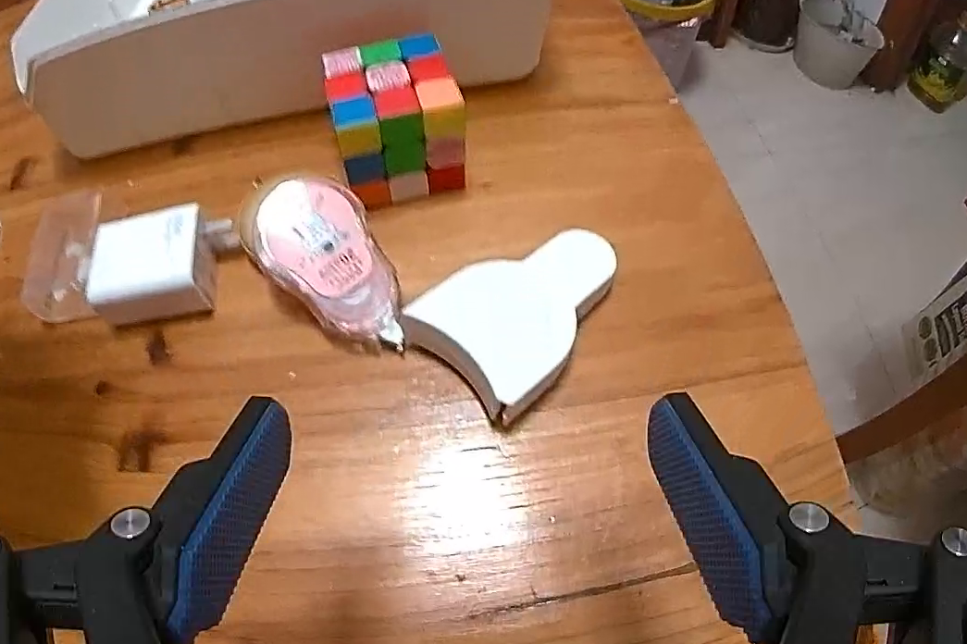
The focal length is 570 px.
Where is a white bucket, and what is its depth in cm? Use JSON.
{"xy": [830, 58], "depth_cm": 124.3}
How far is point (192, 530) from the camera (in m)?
0.071
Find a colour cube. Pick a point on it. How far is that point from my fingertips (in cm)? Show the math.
Where the fingertips would meet: pixel (476, 410), depth ≈ 12.9 cm
Colour cube: pixel (393, 96), depth ≈ 22.8 cm
Forward = object depth - fingertip depth = 22.8 - 12.9 = 9.9 cm
Right of the fingertips ≈ -3.3 cm
Down from the fingertips ≈ -10.1 cm
Distance = √(forward² + right² + down²) = √(9.9² + (-3.3)² + (-10.1)²) = 14.5 cm
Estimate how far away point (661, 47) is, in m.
1.097
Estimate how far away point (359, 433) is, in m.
0.203
